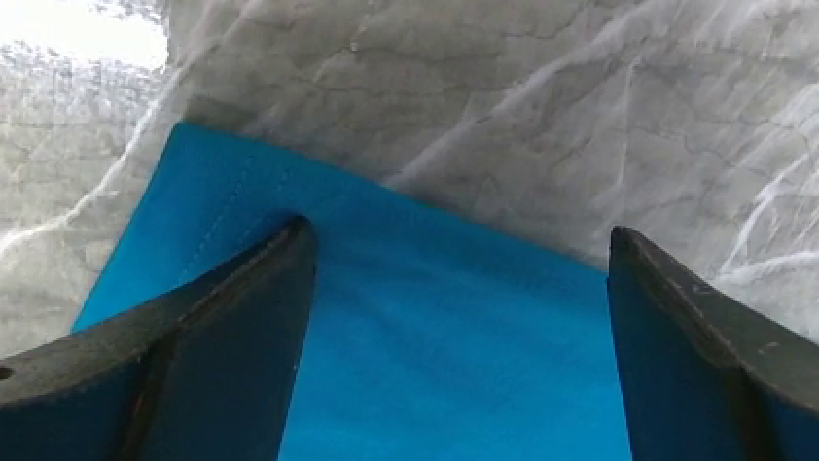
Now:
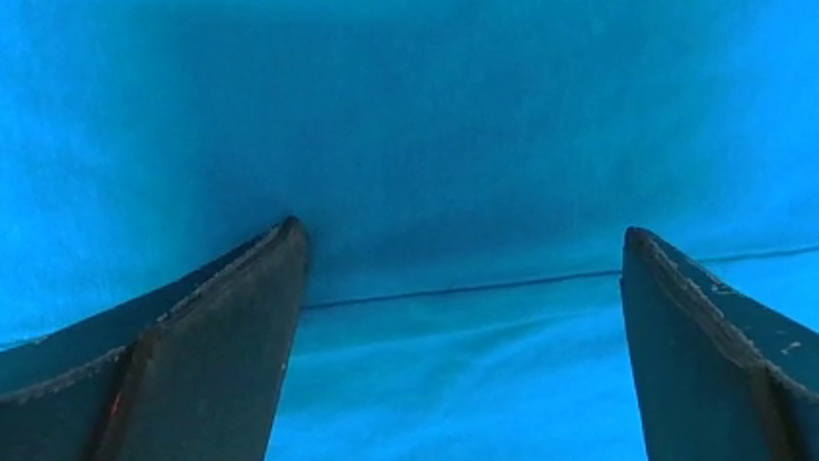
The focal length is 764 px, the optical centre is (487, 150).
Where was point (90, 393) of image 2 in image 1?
on the gripper
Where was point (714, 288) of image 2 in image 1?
on the gripper
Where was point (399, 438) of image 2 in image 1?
out of view
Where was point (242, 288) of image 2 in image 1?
on the gripper
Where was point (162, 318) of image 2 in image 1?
on the gripper
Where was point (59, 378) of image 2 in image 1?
on the gripper
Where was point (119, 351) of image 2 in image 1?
on the gripper
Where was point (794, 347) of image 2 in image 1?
on the gripper
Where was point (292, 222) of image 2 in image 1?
on the gripper
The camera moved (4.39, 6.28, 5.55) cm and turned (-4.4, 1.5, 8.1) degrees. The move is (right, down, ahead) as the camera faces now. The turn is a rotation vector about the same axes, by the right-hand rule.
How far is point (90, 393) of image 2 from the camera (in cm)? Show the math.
Match in image 1: it moves with the camera, so can't triangulate
Depth by eye ≈ 7.4 cm
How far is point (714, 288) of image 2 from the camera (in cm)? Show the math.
Match in image 1: it moves with the camera, so can't triangulate
Depth by eye ≈ 10.9 cm
